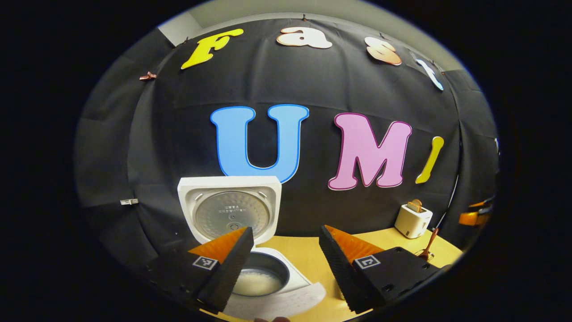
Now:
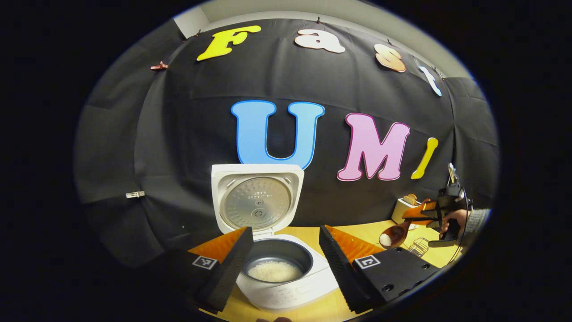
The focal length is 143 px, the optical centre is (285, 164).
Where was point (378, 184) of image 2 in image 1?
[377, 192]
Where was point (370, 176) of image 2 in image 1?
[367, 184]
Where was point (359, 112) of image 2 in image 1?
[350, 111]
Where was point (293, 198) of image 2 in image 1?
[272, 211]
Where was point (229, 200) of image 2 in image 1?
[199, 213]
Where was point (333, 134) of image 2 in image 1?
[322, 138]
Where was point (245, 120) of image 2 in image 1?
[224, 128]
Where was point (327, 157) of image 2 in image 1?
[316, 164]
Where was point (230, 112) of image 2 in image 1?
[210, 120]
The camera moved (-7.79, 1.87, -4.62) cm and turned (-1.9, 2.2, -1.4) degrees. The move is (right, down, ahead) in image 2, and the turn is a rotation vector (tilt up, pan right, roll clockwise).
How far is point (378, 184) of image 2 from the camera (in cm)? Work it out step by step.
In image 1: (377, 192)
Lens distortion: too large to triangulate
Estimated depth ≈ 58.5 cm
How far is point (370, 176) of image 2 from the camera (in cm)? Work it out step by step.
In image 1: (367, 184)
Lens distortion: too large to triangulate
Estimated depth ≈ 56.4 cm
